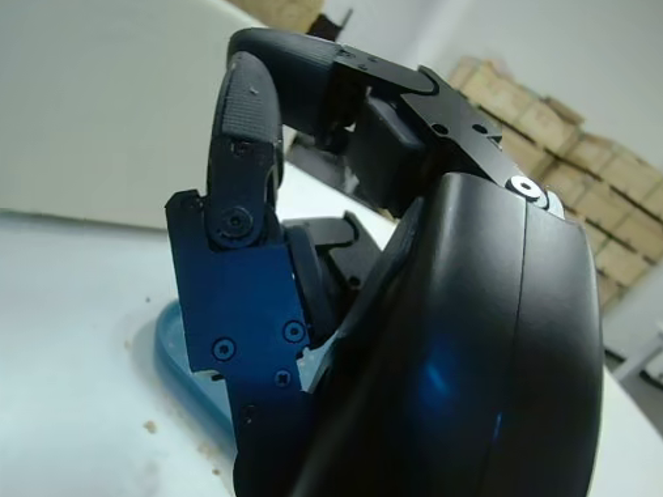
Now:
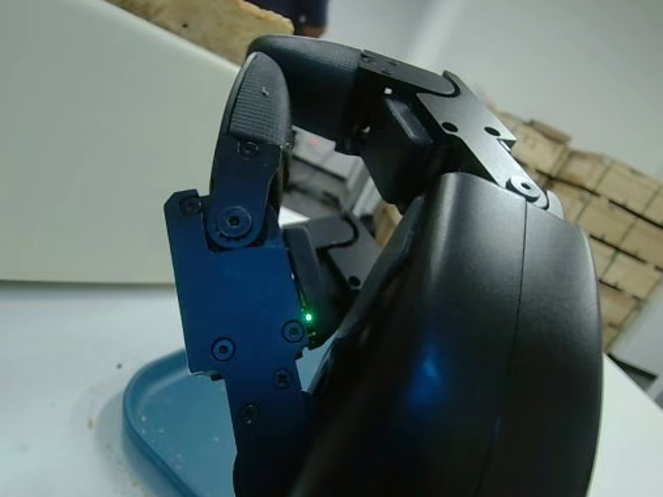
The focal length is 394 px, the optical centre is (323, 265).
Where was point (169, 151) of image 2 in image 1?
[200, 106]
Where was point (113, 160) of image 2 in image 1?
[149, 111]
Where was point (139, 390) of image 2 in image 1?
[167, 321]
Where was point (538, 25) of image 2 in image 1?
out of view
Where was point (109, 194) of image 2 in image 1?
[143, 143]
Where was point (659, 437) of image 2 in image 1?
[614, 411]
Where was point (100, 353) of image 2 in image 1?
[131, 287]
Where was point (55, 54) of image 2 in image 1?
[107, 8]
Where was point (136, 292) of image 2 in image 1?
[159, 235]
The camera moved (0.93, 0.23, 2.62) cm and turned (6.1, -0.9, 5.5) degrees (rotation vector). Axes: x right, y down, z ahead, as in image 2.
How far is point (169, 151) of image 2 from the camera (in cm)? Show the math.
In image 1: (200, 106)
Lens distortion: small
With the camera's turn undone = (200, 106) rotated by (-6.1, 0.9, -5.5) degrees = (199, 165)
Parallax in x = 199 - 169 = 30 px
Pixels from centre = 199 - 323 = -124 px
Depth = (focal length · move right - pixels from centre · move ahead) / parallax = (394 · 0.93 - (-124) · 2.62) / 30 = (366.42 - (-324.88)) / 30 = 691.3 / 30 = 23.0 cm
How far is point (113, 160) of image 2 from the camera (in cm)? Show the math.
In image 1: (149, 111)
Lens distortion: small
With the camera's turn undone = (149, 111) rotated by (-6.1, 0.9, -5.5) degrees = (150, 175)
Parallax in x = 150 - 113 = 37 px
Pixels from centre = 150 - 323 = -173 px
Depth = (focal length · move right - pixels from centre · move ahead) / parallax = (394 · 0.93 - (-173) · 2.62) / 37 = (366.42 - (-453.26)) / 37 = 819.68 / 37 = 22.2 cm
